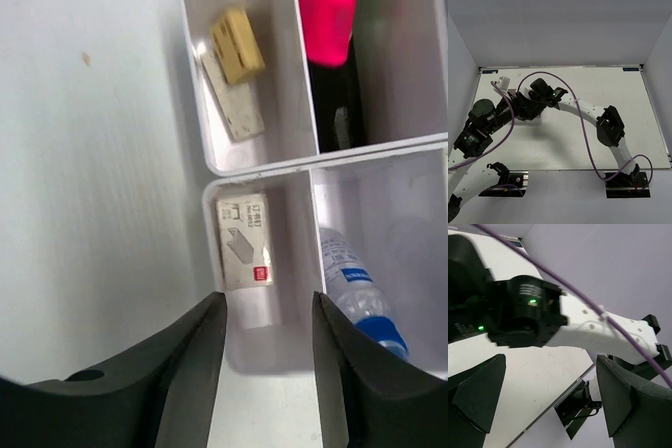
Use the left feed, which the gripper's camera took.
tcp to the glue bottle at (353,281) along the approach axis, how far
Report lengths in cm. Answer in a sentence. The remaining forward travel before the fingers are even with the glue bottle at (353,281) is 3.5 centimeters.
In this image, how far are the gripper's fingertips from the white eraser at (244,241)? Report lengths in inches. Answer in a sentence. The Euclidean distance from the gripper fingertips to the white eraser at (244,241) is 4.2 inches.
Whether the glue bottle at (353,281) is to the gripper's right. Yes.
